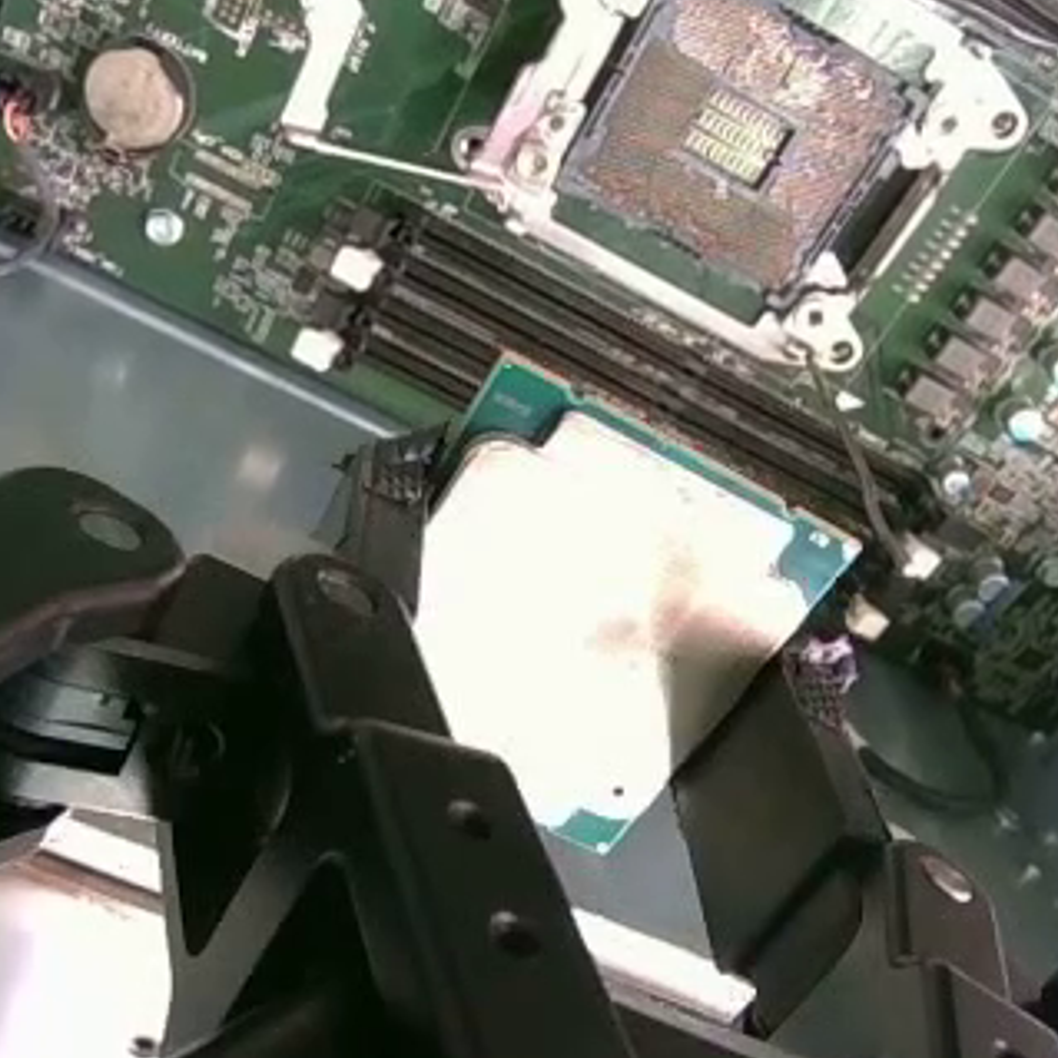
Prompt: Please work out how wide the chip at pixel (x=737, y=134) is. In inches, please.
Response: Approximately 2.3 in.

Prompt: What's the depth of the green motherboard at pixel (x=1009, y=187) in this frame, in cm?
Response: Approximately 27.5 cm.

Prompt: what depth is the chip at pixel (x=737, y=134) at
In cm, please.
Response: Roughly 26.9 cm from the viewpoint.

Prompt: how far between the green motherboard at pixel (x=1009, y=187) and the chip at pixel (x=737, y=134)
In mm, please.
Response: Looks like 60 mm.

